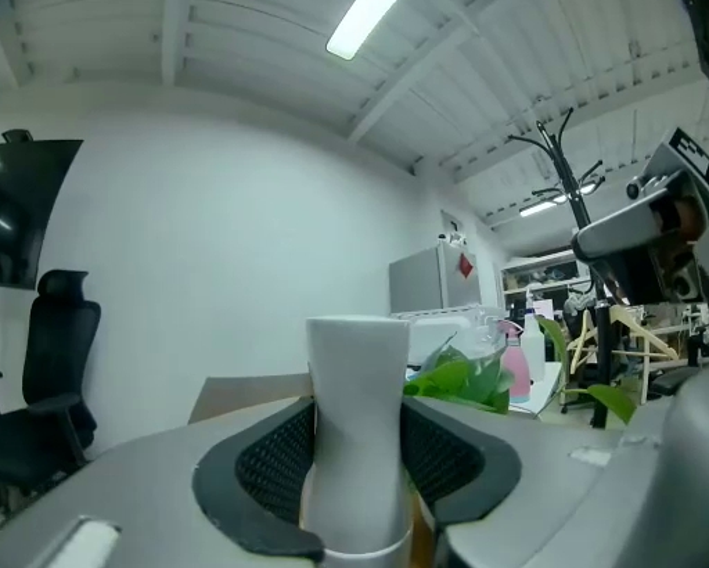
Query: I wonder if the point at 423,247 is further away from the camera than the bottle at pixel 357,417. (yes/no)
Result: Yes
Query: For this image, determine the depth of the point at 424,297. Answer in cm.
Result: I'd estimate 136.9 cm.
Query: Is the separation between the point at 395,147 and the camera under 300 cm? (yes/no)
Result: Yes
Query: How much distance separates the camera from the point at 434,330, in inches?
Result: Close to 30.1 in.
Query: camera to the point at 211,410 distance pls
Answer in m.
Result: 0.409 m from the camera.
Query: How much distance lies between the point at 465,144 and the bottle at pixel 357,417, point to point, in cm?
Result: Somewhere around 271.1 cm.
